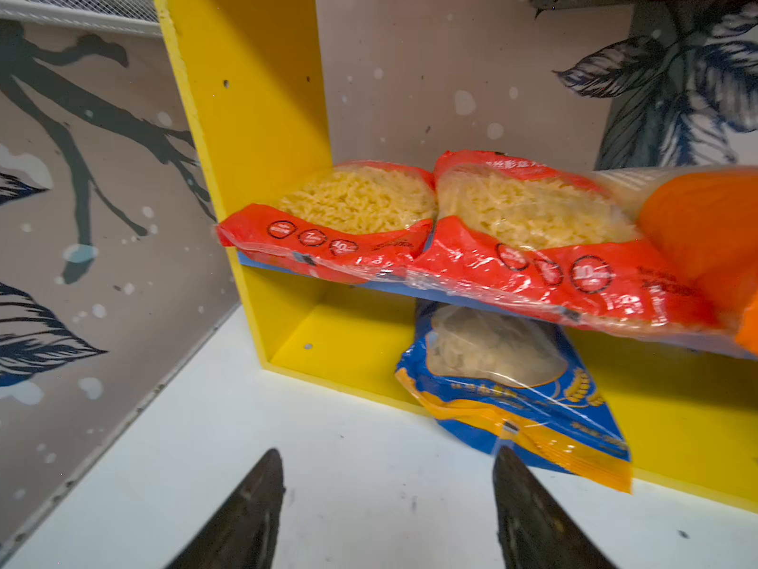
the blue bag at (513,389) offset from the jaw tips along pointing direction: 5.1 in
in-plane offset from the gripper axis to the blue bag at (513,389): Right by 4.1 in, down by 4.0 in
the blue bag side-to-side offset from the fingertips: Right by 4.1 in
